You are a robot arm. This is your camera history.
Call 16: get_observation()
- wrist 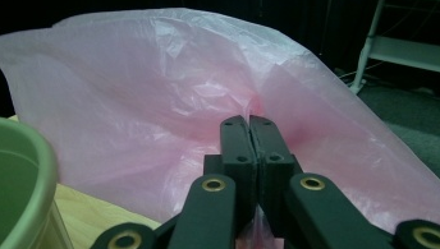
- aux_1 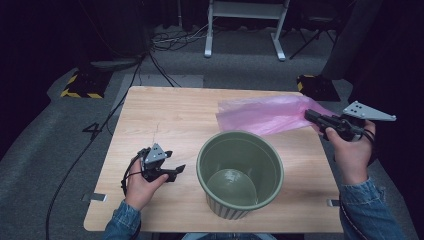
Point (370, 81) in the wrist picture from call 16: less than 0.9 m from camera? no
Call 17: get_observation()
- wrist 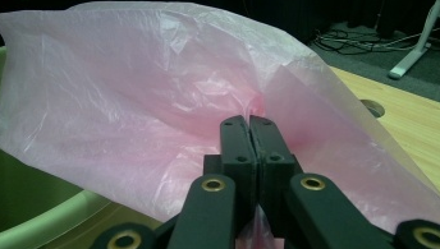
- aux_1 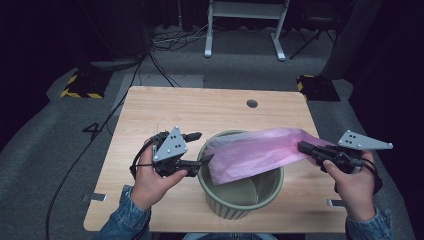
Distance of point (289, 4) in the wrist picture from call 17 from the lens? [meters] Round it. 1.6 m
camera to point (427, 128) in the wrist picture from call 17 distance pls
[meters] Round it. 0.4 m
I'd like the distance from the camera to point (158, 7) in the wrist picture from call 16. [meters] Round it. 1.6 m
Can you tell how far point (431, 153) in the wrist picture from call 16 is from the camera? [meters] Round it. 1.4 m
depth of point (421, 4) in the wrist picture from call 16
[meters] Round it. 1.6 m
